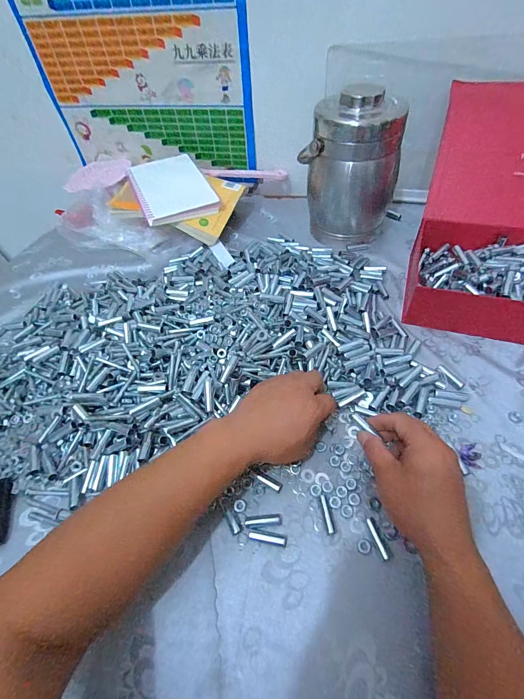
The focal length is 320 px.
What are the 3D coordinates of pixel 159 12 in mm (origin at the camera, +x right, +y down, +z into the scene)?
(-187, -616, 593)

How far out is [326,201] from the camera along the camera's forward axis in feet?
2.018

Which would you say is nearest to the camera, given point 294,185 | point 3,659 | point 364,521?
point 3,659

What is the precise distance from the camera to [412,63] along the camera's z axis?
60.5cm

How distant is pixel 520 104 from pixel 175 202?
60.9cm

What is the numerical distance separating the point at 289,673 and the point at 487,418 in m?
0.349

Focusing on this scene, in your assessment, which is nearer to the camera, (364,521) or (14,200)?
(364,521)

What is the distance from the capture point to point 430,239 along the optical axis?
0.564 metres

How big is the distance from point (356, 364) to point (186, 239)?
43.7cm

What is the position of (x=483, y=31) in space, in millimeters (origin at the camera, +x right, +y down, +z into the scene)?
(386, -553, 563)

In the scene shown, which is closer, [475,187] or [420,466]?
[420,466]

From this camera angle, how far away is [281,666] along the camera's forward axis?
28.8cm

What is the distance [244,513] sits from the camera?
36.1cm

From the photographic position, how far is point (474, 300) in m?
0.475

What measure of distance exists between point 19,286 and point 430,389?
2.552 ft

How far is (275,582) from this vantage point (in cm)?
32.3

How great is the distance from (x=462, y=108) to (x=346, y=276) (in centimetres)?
31.9

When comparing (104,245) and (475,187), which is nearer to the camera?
(475,187)

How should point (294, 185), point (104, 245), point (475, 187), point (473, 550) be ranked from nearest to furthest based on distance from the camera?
point (473, 550), point (475, 187), point (104, 245), point (294, 185)

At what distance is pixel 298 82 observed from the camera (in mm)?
639

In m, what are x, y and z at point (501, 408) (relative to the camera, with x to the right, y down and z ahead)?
(0.305, 0.075, 0.412)

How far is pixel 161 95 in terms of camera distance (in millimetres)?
693

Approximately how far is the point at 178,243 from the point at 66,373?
0.338 metres
